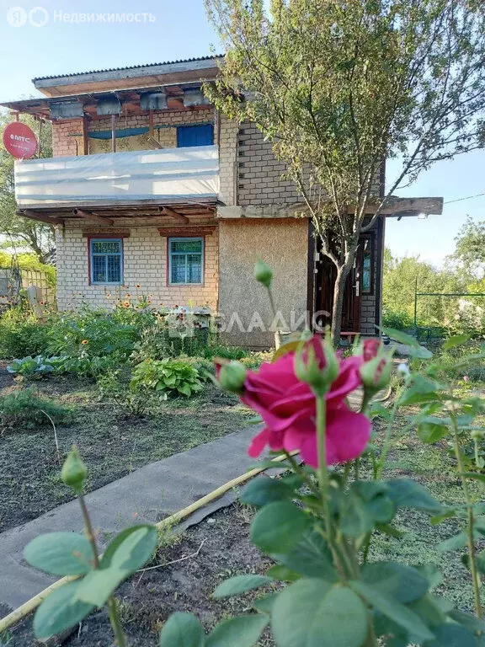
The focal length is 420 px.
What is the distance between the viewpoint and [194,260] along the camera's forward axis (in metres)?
9.67

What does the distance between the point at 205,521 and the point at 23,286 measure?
11.7 metres

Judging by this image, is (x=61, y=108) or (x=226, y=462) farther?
(x=61, y=108)

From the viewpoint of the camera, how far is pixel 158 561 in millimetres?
1647

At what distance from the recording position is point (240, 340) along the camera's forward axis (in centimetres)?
855

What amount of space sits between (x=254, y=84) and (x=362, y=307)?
4504 mm

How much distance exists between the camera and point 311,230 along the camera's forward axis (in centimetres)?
812

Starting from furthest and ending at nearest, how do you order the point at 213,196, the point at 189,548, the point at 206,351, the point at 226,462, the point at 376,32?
the point at 213,196 → the point at 206,351 → the point at 376,32 → the point at 226,462 → the point at 189,548

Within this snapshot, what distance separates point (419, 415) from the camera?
689 millimetres

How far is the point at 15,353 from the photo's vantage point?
645 centimetres

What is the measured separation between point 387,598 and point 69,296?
430 inches

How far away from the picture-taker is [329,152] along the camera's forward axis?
236 inches

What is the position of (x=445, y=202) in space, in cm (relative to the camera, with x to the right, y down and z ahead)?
(354, -211, 728)

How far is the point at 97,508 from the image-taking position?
81.1 inches

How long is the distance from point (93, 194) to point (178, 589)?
8.65 meters

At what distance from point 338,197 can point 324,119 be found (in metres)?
1.29

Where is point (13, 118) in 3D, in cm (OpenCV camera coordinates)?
(-974, -874, 1775)

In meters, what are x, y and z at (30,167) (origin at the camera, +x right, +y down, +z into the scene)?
(-4.58, -3.38, 9.02)

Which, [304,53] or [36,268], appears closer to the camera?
[304,53]

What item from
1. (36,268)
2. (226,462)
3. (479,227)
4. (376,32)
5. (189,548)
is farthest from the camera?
(479,227)

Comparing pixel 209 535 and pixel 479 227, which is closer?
pixel 209 535

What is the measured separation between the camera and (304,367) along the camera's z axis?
324mm

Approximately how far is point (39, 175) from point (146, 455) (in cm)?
822
